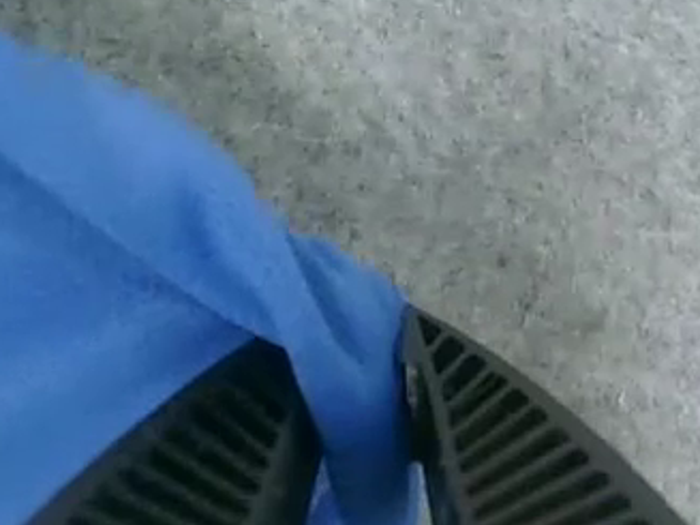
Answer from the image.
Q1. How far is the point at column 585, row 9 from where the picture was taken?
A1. The distance between the lens and the point at column 585, row 9 is 10.8 in.

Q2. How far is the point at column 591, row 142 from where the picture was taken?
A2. The distance between the lens and the point at column 591, row 142 is 10.5 in.

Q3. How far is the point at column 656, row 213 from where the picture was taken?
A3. The distance between the lens and the point at column 656, row 213 is 10.7 in.

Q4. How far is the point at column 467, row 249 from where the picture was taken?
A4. The distance between the lens and the point at column 467, row 249 is 9.7 in.

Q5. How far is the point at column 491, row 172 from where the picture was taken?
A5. The distance between the lens and the point at column 491, row 172 is 10.0 in.

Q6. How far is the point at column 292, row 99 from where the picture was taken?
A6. The distance between the lens and the point at column 292, row 99 is 9.3 in.

